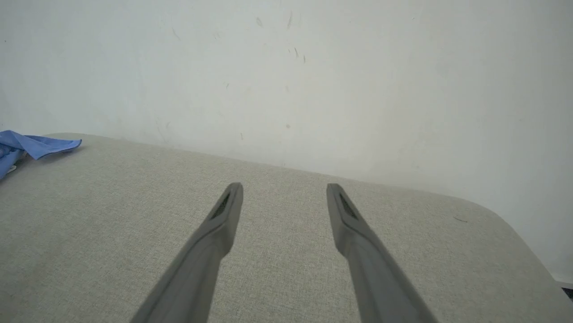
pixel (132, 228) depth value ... 0.277 m
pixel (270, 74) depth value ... 0.492 m
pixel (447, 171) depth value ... 0.509 m
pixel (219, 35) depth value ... 0.474 m
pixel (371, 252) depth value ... 0.070 m
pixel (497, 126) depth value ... 0.435 m
